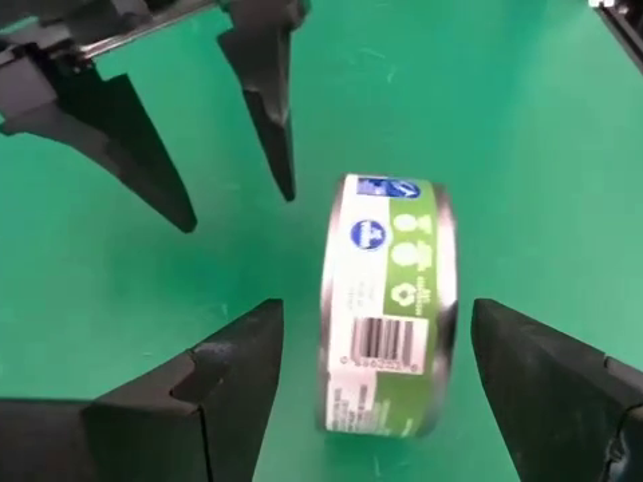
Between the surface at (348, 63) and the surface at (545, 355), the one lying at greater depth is the surface at (348, 63).
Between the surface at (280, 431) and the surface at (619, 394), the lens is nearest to the surface at (619, 394).
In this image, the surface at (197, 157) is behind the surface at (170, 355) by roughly 76 millimetres.
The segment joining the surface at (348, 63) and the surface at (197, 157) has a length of 135 millimetres.
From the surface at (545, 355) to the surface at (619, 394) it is 13 millimetres.
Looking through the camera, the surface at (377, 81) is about 302 millimetres away.
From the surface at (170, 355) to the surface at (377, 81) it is 224 millimetres.
